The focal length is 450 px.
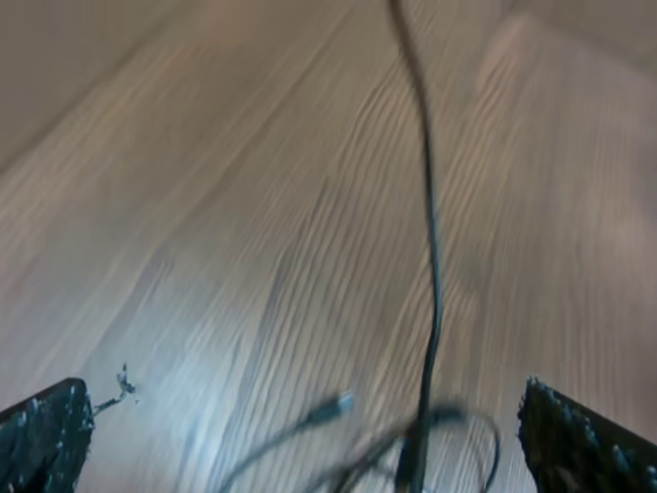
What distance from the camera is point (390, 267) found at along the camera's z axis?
1.437 feet

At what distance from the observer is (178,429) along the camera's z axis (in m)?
0.325

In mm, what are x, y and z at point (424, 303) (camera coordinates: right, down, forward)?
(92, 54, 430)

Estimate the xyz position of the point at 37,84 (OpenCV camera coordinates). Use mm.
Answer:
(-254, -141, 375)

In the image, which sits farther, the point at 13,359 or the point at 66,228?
the point at 66,228

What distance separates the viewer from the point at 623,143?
63.2 cm

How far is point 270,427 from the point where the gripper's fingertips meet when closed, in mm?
272

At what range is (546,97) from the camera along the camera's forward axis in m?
0.636

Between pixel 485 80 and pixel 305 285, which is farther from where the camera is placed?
pixel 485 80

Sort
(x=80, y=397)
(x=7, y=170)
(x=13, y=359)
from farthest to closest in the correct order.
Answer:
(x=7, y=170) > (x=13, y=359) > (x=80, y=397)

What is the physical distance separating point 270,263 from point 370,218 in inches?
4.64

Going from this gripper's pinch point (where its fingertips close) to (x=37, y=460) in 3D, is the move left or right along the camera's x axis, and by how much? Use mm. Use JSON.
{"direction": "left", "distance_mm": 47}

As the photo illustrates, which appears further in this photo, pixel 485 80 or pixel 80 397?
pixel 485 80

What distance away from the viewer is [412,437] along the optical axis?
0.367 m

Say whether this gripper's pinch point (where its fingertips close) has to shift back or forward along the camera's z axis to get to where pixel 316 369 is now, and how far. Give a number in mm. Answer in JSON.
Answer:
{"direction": "forward", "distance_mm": 278}

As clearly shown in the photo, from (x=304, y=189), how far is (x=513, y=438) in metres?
0.299

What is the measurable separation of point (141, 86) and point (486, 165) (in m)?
0.402

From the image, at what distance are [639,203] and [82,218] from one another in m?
0.647

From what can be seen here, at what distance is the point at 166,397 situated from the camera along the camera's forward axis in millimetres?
332

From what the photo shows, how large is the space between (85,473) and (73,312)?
11.8 centimetres

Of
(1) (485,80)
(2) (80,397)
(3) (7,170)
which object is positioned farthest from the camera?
(1) (485,80)

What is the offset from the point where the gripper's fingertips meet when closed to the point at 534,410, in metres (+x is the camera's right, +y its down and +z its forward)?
(0.046, 0.000, -0.003)

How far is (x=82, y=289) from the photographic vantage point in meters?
0.352

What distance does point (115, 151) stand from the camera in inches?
16.49

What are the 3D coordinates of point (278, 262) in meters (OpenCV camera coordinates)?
(-0.046, 0.014, 0.409)

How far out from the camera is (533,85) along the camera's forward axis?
643 millimetres

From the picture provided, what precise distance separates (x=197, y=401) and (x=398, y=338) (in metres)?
0.181
